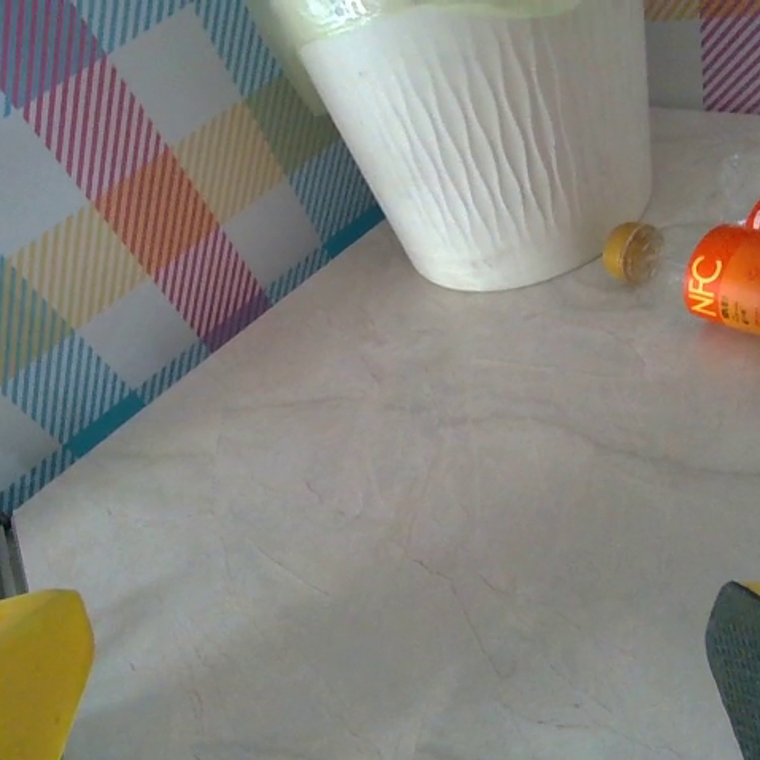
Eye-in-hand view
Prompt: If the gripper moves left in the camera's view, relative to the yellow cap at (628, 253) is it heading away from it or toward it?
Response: Away from it

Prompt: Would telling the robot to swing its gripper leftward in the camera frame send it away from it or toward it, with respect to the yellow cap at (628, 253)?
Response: Away from it

